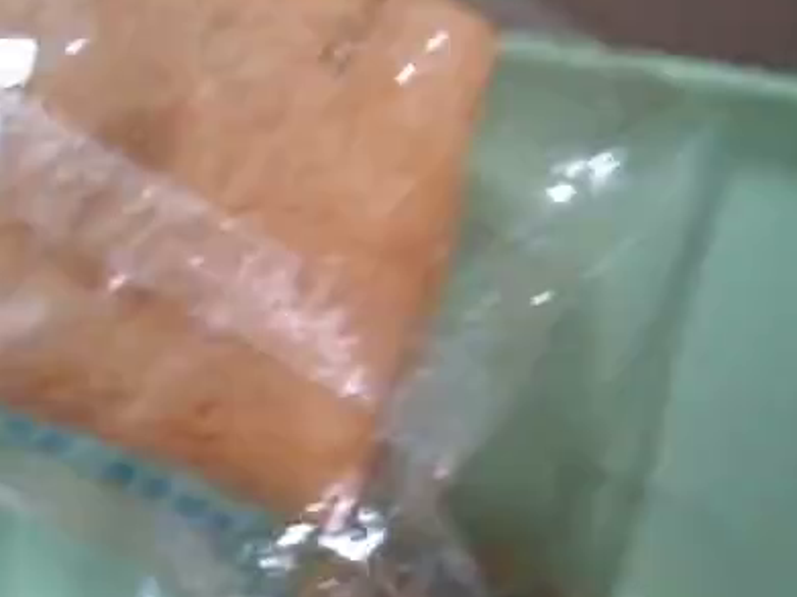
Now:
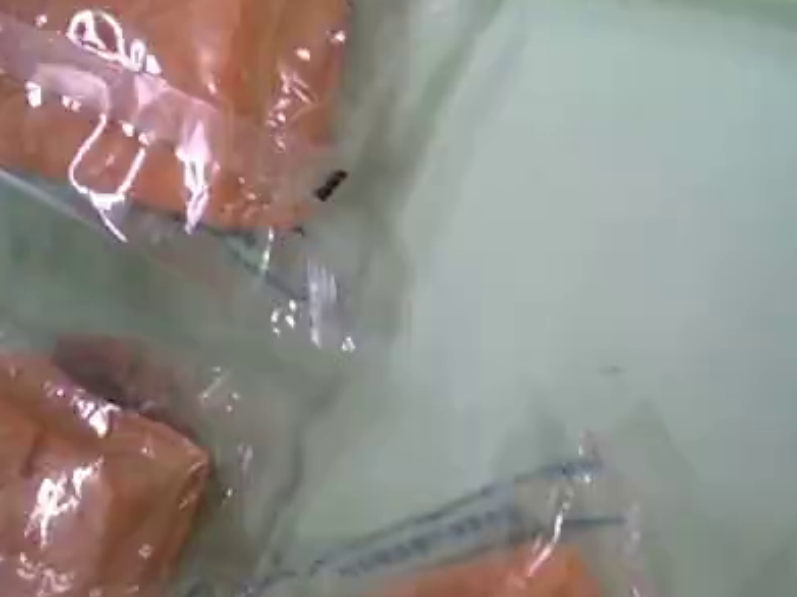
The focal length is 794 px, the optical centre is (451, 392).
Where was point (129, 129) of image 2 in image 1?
moved
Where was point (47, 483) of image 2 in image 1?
out of view
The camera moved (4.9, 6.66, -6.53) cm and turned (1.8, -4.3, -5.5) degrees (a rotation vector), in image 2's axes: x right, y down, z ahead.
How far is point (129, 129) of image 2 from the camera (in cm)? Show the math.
Match in image 1: it moved, so can't triangulate
Estimated depth: about 19.1 cm
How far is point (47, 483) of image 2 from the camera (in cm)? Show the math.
Match in image 1: out of view, so can't triangulate
Estimated depth: about 21.1 cm
